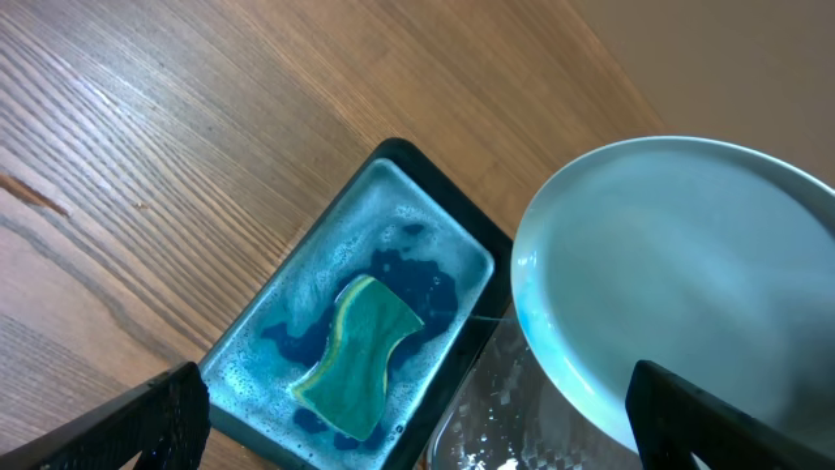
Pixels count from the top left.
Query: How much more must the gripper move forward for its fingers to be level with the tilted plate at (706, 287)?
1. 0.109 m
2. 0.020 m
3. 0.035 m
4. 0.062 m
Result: 1
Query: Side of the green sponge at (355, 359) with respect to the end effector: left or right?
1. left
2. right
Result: 1
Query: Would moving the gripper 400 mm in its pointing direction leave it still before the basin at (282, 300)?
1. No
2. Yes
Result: 1
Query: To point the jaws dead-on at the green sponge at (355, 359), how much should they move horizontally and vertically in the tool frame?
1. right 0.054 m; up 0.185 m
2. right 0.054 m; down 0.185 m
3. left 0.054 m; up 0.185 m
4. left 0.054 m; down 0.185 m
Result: 4
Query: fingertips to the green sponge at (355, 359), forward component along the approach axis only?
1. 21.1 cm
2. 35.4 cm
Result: 1
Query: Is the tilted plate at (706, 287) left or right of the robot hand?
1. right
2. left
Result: 1
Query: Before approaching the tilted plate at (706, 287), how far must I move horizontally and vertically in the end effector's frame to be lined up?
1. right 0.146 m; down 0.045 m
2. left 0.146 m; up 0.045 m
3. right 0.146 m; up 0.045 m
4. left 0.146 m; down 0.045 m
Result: 1
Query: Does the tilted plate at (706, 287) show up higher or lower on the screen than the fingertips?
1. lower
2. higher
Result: 2
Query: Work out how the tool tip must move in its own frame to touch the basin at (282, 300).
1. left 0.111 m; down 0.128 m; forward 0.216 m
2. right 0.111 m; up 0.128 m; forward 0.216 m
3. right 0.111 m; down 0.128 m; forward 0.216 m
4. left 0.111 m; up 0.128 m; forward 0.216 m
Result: 1
